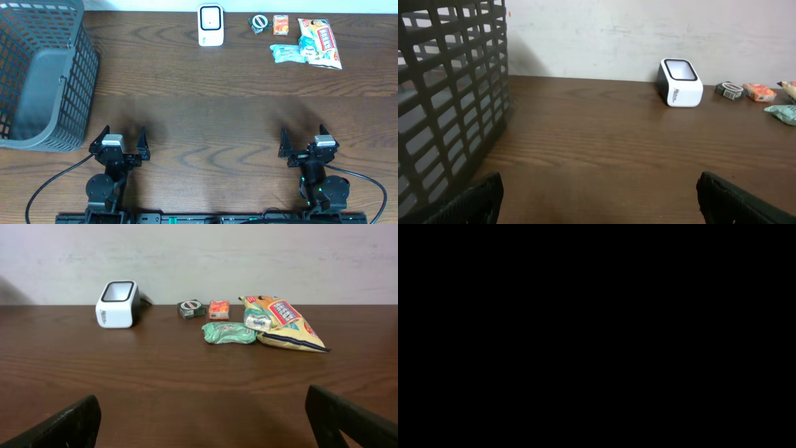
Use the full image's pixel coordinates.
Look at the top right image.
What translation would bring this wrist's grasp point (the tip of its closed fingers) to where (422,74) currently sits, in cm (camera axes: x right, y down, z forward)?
(-13.9, -6.4, 6.3)

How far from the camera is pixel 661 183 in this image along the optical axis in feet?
1.002

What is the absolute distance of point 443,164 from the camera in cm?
20.3

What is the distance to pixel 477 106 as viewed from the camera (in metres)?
0.259

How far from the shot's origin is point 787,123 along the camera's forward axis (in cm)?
46.8

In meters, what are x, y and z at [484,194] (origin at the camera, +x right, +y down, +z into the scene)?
(-0.048, 0.034, 0.083)

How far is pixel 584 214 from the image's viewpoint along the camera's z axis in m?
0.255

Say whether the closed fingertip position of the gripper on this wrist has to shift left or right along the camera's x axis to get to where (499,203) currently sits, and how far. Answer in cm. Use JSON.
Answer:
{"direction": "left", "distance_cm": 4.7}

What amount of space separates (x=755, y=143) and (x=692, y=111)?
140 mm

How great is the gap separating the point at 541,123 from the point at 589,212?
21.0 centimetres

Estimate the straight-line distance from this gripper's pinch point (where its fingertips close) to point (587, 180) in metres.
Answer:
0.216

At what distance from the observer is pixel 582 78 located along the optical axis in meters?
0.614

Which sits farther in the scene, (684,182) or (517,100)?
(517,100)

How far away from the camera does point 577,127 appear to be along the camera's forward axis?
1.339 ft

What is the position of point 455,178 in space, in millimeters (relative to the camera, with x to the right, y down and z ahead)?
(-169, 79, 236)

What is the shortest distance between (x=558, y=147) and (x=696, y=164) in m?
0.239

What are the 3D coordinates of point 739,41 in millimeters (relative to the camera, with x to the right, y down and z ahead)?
(398, -201, 566)

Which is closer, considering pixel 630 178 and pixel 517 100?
pixel 630 178

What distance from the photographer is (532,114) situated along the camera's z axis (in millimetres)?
433

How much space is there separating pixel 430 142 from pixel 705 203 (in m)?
0.216

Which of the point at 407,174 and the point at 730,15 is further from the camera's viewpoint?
the point at 730,15

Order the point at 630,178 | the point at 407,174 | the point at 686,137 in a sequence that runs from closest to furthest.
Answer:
the point at 407,174
the point at 630,178
the point at 686,137

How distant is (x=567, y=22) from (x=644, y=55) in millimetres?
231

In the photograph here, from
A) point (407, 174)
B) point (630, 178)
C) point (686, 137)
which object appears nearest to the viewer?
point (407, 174)

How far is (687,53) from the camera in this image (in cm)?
58.1

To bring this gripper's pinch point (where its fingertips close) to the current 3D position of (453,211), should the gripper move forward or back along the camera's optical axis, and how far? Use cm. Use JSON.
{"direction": "back", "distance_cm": 2.7}

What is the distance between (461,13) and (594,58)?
0.408 meters
